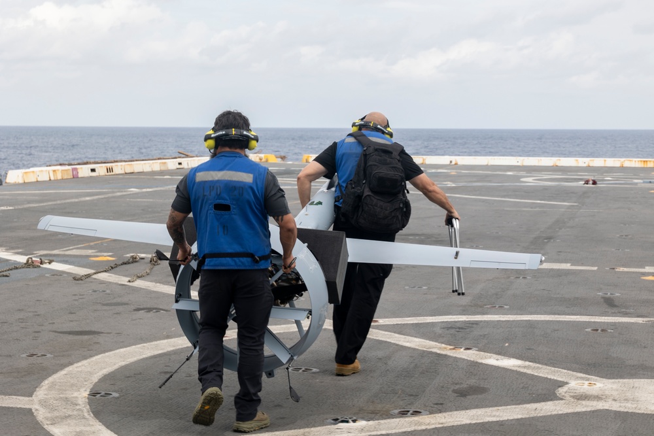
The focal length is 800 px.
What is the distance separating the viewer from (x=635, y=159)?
38875 millimetres

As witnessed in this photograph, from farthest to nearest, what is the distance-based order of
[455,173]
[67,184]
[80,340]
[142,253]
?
[455,173] > [67,184] > [142,253] > [80,340]

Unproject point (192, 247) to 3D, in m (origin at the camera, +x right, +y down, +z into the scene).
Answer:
(-0.97, 0.21, 5.75)

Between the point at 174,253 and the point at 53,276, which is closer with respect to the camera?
the point at 174,253

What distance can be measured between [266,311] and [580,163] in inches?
1458

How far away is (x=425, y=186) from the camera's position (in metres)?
6.61

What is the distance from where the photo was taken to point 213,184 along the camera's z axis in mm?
5215

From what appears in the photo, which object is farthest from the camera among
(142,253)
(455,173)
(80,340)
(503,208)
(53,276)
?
(455,173)

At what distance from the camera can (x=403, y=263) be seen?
20.5 feet

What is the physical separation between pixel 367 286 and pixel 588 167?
34.6 m

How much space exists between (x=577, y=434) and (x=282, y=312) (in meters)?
2.12

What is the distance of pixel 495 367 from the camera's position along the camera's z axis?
6.57 m

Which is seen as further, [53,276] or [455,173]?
[455,173]

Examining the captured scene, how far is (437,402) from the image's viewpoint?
5699 millimetres

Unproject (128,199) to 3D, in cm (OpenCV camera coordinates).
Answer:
(-528, -49, 2131)

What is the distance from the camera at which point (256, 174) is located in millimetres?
5230

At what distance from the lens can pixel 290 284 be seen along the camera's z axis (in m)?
5.99

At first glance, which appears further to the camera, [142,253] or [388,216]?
[142,253]

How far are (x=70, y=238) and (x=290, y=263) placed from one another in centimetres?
986

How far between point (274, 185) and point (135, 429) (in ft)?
5.96

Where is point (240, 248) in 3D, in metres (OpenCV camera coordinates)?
(-0.56, 0.20, 5.23)

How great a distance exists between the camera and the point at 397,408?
558 centimetres

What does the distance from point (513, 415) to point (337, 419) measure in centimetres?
119
